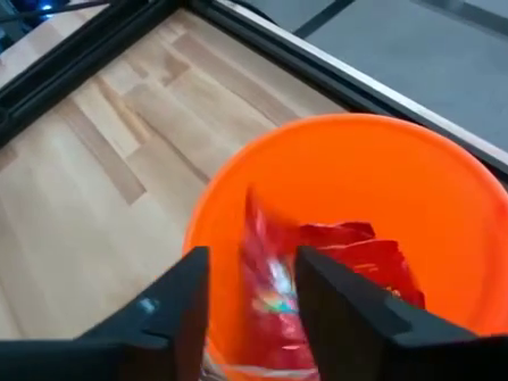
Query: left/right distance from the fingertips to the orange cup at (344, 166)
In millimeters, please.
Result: Maybe 59 millimeters right.
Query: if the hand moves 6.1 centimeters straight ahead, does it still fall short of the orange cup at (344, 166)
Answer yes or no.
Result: Yes.
